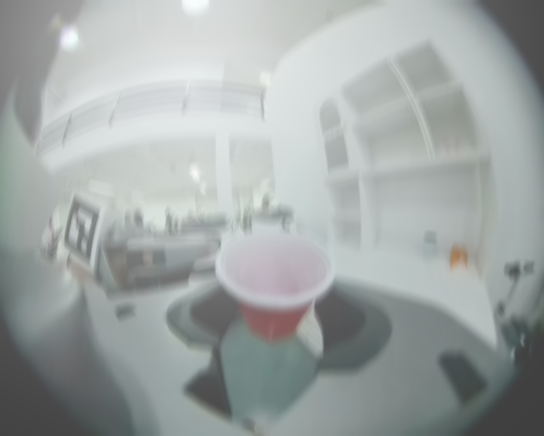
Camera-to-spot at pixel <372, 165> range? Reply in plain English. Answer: 74cm, roughly.
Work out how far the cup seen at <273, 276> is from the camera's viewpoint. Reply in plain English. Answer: Its depth is about 10cm.
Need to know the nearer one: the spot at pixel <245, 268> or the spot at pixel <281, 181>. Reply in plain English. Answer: That would be the spot at pixel <245, 268>.
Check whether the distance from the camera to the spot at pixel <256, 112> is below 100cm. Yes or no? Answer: no
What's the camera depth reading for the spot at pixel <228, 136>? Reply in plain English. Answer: Estimated at 186cm.
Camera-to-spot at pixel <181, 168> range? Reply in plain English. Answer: The depth is 320cm.
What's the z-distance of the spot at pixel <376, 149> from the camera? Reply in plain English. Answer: Looks like 71cm.
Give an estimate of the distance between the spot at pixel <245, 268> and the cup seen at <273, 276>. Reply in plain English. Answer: Just about 3cm.
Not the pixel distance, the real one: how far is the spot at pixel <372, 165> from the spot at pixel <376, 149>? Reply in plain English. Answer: It comes to 13cm.
